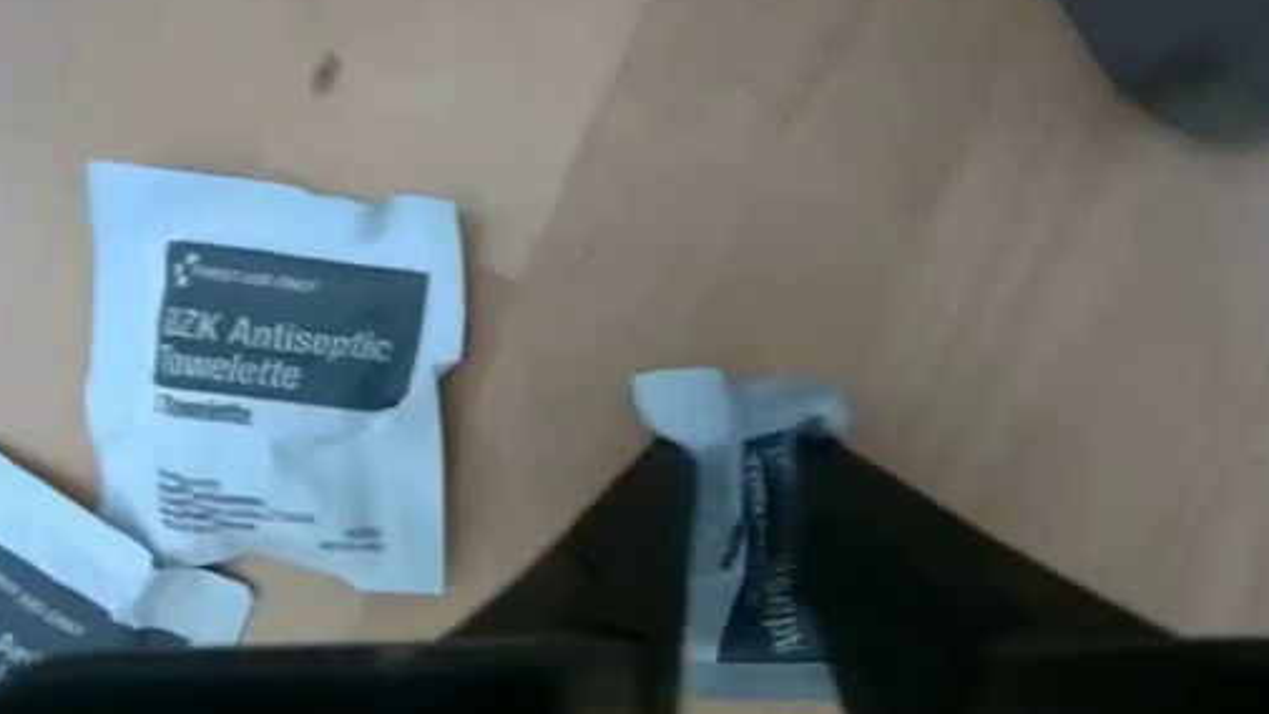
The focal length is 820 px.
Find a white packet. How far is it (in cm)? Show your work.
Position in the image: (280, 292)
Endpoints: (251, 552), (282, 186)
Span in pixels = sqrt((282 - 251)^2 + (552 - 186)^2) = 367 px
Real span ≈ 4.7 cm
Depth = focal length * real span / span in pixels = 820 * 4.7 / 367 = 10.5 cm
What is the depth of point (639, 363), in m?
0.101
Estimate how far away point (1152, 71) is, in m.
0.095
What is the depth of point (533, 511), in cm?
10.3
